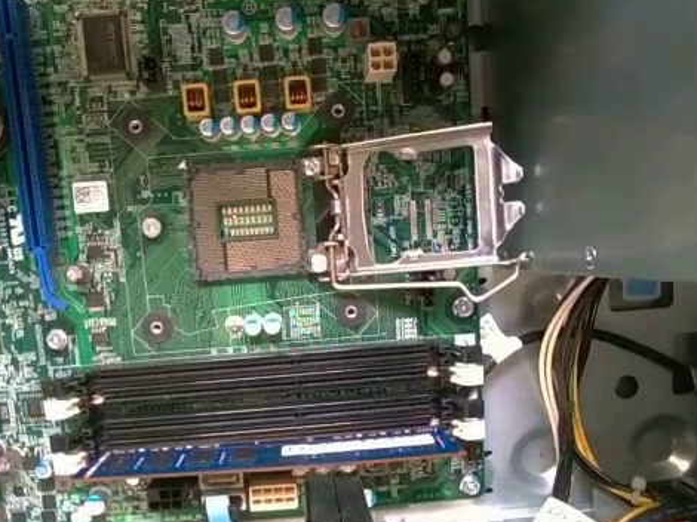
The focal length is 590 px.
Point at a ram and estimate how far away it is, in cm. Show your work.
Position in the image: (269, 453)
Edges: (90, 466), (455, 441)
Size in the image = √((455 − 90)² + (466 − 441)²) = 366 px
Physical size ≈ 13.3 cm
Distance from the camera = focal length × physical size ÷ size in the image = 590 × 13.3 ÷ 366 = 21.4 cm
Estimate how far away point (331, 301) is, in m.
0.226
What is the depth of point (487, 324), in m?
0.236
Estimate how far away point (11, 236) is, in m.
0.221
